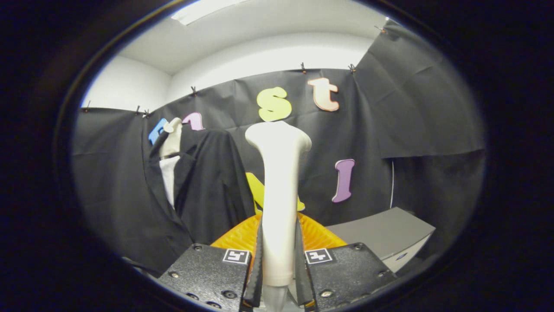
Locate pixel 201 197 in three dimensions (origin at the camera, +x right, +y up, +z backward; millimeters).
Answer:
(-205, -115, -306)

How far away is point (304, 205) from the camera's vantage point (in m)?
0.745

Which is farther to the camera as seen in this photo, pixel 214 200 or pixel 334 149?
pixel 334 149

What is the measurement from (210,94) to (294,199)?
1.010 meters

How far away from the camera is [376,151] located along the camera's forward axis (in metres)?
0.706

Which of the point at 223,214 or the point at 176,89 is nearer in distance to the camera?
the point at 223,214

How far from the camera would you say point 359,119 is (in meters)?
0.727

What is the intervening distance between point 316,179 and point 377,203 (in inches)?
19.56

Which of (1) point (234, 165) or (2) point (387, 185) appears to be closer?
(1) point (234, 165)

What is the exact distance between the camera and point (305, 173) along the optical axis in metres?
0.747

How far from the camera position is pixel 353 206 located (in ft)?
2.450

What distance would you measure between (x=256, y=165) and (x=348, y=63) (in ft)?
3.514

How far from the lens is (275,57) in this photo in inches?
30.17

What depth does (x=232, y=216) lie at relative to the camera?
315 mm

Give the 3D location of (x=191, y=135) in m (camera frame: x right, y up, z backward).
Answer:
(-0.266, 0.079, -0.347)

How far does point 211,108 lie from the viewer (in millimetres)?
796

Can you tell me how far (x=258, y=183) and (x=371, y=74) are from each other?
987 millimetres

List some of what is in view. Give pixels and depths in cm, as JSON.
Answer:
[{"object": "grey box", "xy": [383, 236], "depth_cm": 29.3}, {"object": "white garment steamer", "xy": [279, 182], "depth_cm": 12.9}, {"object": "small square black-and-white marker", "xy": [318, 255], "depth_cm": 5.9}, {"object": "white shirt", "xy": [169, 177], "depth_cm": 31.8}, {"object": "pale dress form", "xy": [173, 136], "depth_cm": 35.3}, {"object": "black jacket", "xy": [207, 186], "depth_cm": 31.3}]
